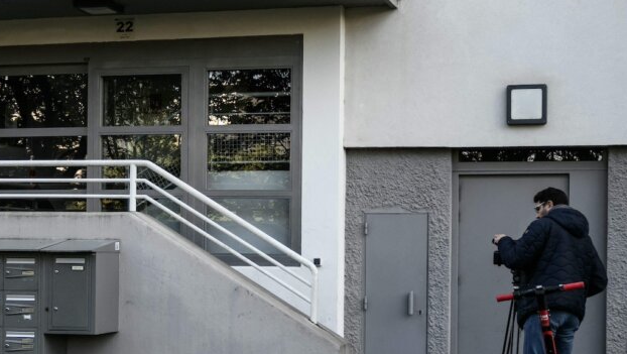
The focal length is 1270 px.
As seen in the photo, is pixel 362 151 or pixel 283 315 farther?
pixel 362 151

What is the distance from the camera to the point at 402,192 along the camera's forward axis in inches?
475

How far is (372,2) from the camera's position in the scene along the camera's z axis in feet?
38.7

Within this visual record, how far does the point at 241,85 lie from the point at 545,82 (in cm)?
283

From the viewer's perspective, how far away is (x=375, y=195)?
12108mm

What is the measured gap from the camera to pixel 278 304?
34.1 ft

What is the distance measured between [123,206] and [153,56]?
4.95 feet

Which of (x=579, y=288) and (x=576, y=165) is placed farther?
(x=576, y=165)

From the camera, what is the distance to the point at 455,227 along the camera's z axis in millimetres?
12102

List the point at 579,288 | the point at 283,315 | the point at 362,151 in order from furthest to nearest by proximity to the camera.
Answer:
the point at 362,151 → the point at 283,315 → the point at 579,288

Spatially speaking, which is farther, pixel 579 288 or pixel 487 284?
pixel 487 284

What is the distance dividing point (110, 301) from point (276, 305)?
1.41 metres

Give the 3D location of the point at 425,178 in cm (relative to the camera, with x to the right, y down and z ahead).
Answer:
(104, 1, 1202)

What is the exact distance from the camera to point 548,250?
893 cm

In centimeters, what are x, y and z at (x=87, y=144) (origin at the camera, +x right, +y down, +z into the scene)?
(-225, -32, 1250)

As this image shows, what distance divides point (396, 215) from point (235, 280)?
218cm

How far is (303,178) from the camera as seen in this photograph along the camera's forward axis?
1195cm

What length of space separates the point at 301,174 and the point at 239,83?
1.10 metres

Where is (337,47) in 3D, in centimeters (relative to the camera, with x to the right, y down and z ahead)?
(22, -120, 1187)

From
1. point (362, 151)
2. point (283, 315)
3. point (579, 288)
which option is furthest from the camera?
point (362, 151)

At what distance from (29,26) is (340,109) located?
10.7 ft

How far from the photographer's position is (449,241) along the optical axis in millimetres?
11940

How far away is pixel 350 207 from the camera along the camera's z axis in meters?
12.1
